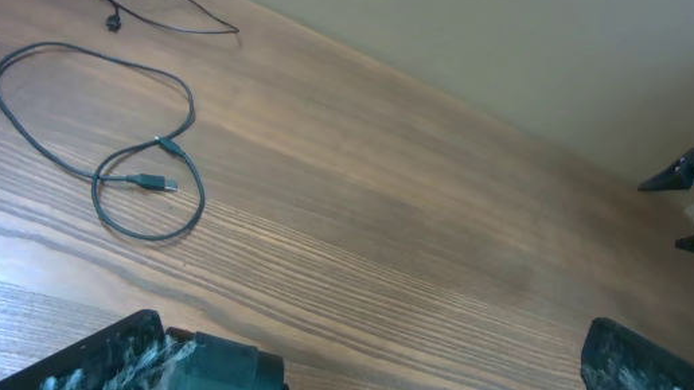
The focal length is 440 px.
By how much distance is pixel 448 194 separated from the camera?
0.69m

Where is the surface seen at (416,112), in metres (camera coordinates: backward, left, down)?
(-0.815, -0.132, -0.156)

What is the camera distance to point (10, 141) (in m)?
0.45

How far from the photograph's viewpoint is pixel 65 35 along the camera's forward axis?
1.880ft

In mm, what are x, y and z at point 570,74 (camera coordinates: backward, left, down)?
(-867, -468, -251)

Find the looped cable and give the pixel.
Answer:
[152,180]

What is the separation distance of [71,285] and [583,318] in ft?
2.09

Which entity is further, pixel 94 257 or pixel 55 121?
pixel 55 121

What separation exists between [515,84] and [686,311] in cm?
54.0

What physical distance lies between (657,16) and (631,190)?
0.41 metres

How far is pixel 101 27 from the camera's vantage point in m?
0.61

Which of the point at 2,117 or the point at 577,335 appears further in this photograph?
the point at 577,335

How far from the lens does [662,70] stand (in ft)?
2.74

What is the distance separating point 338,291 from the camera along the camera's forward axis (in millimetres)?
487

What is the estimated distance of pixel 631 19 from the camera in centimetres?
77.7

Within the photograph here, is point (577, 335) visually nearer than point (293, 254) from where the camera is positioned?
No

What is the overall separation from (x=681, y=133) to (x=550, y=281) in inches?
23.57

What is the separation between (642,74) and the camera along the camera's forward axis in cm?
84.6

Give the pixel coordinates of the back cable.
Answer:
[114, 26]
